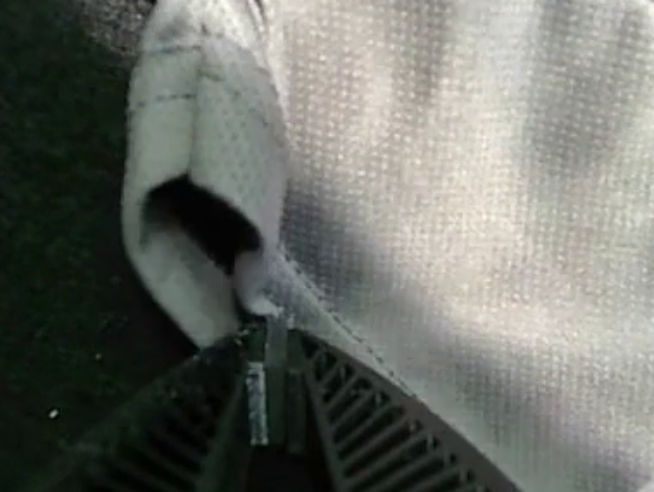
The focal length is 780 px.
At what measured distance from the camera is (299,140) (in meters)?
0.127

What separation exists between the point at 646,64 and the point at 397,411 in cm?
7.2

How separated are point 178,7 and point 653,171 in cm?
8.5

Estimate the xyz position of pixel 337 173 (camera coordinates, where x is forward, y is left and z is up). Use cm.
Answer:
(12.8, -0.2, 1.2)

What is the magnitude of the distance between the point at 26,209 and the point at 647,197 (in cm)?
10.9

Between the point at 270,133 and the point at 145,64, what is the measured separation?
0.023m

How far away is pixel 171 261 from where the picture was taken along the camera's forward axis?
128mm

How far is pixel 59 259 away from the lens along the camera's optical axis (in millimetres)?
141

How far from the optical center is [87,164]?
137 millimetres

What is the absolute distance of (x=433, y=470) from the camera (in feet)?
0.320

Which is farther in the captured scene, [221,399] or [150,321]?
[150,321]

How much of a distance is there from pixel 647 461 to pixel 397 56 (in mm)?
88

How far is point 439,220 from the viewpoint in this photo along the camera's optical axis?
0.442 feet

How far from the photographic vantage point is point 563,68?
131mm

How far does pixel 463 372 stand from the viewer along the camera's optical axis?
0.463 ft

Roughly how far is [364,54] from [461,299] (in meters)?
0.046

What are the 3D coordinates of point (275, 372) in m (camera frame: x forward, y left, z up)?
(0.123, 0.008, -0.020)

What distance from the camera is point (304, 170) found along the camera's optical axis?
0.419ft

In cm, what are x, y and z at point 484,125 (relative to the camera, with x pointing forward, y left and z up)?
(13.3, -2.7, 2.0)
